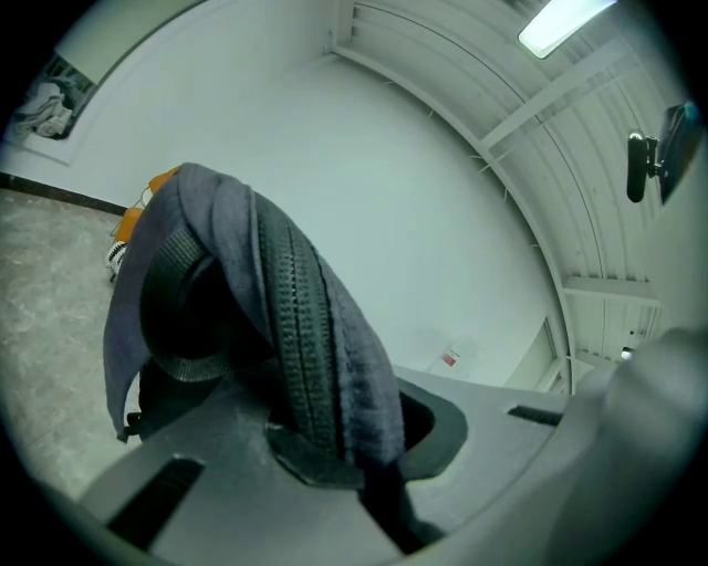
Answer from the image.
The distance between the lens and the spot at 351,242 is forty-seven inches.
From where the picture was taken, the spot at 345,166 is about forty-five inches away.
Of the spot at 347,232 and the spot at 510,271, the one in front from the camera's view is the spot at 347,232.
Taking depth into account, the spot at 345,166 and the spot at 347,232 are twenty-two inches apart.
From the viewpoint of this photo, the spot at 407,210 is forty-eight inches away.
